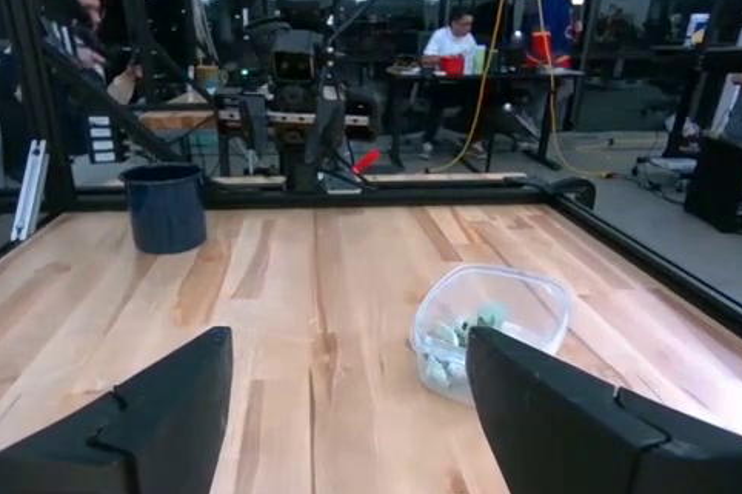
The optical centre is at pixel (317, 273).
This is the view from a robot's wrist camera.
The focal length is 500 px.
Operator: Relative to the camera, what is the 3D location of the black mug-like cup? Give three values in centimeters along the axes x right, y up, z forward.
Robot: (-17.1, 7.0, 57.8)
